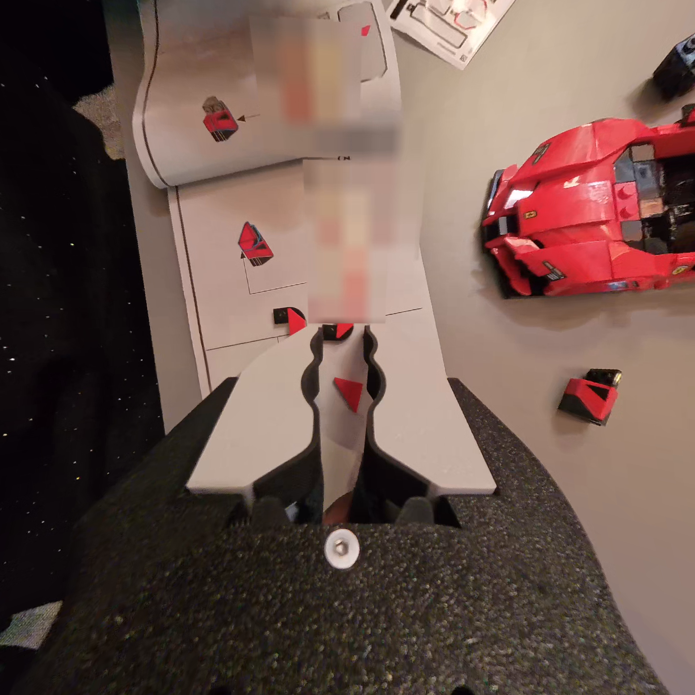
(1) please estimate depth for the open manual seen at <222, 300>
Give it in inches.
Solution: 6.1 inches
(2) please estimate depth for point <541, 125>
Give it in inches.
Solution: 5.8 inches
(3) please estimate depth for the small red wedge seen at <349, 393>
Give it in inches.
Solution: 5.8 inches
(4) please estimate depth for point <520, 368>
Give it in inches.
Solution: 5.6 inches
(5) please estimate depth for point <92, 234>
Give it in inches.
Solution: 6.5 inches
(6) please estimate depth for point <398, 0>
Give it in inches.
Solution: 6.1 inches
